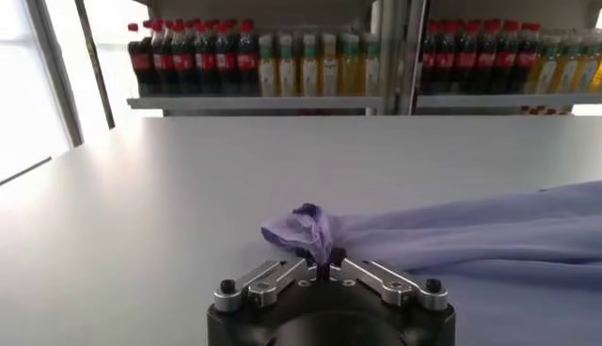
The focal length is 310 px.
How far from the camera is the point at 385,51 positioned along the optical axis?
3.482 ft

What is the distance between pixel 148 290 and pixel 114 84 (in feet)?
5.868

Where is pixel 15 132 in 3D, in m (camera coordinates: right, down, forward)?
(-1.744, -0.280, 1.879)

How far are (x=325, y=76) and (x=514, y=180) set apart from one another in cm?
82.2

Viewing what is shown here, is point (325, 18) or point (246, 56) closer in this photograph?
point (246, 56)

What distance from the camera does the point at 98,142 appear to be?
0.471m

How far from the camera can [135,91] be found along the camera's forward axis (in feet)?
3.633

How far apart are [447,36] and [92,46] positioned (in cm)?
114.4

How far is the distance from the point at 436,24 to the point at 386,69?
11.15 inches

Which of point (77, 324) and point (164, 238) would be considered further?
point (164, 238)

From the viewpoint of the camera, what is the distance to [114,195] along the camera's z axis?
0.330 m

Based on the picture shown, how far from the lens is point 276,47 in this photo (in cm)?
108.0

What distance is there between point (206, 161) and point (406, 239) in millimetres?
268

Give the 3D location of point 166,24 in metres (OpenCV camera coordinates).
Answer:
(-0.491, -0.555, 1.119)

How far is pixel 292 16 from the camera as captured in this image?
4.312 feet

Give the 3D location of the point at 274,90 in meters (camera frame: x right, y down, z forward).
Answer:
(-0.095, -0.308, 1.096)

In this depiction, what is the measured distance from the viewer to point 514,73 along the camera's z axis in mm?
1108

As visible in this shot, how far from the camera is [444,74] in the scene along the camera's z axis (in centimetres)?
109.7

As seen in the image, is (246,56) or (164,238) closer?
(164,238)

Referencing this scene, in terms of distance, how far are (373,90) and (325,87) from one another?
0.558 feet

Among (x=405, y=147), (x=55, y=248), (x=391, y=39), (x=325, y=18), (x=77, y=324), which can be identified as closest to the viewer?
(x=77, y=324)

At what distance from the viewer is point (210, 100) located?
3.545ft

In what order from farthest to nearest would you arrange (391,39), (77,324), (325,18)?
(325,18) → (391,39) → (77,324)
